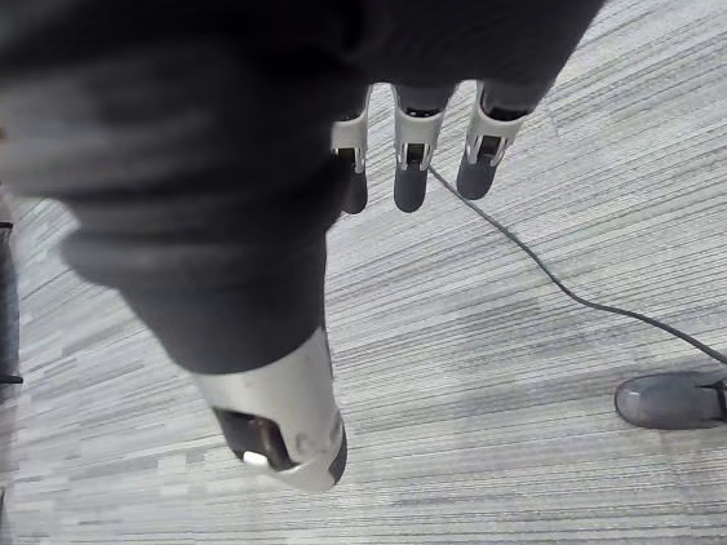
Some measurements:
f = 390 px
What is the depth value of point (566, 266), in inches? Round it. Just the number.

21

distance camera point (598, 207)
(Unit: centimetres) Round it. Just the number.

52

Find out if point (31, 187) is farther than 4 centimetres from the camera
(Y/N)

Y

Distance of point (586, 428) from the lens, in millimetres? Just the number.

482

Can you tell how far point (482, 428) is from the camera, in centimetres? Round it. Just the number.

54

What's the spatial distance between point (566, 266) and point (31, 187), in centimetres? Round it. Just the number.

57

